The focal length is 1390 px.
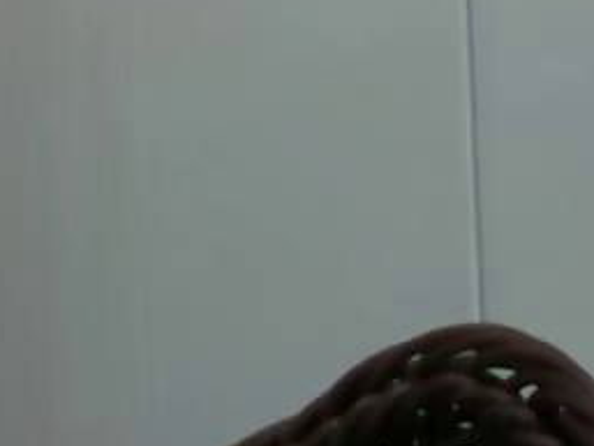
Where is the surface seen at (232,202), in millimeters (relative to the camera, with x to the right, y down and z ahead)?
(-39, -13, 849)

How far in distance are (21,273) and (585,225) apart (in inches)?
25.61

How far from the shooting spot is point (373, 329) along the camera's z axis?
721mm

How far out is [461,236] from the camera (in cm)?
65.8

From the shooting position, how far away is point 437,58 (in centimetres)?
67.8

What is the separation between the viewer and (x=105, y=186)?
39.64 inches

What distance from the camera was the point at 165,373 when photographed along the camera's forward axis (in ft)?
3.020

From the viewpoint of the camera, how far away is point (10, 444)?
1.148m

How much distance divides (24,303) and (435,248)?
1.774 feet

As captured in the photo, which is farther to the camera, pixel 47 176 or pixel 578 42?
pixel 47 176

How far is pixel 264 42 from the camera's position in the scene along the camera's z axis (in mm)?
821

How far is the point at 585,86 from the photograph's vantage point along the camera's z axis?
589mm

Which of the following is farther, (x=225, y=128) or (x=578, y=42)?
(x=225, y=128)

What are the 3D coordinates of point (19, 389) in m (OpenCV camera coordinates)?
(-0.219, 0.132, 1.135)

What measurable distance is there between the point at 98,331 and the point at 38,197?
15.5 centimetres

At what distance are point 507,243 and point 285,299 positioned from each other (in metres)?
0.196

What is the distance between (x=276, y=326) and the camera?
0.802m

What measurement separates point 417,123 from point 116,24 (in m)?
0.372

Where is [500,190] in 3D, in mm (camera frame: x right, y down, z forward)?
(93, -15, 636)

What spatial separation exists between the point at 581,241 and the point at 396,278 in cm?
13.5
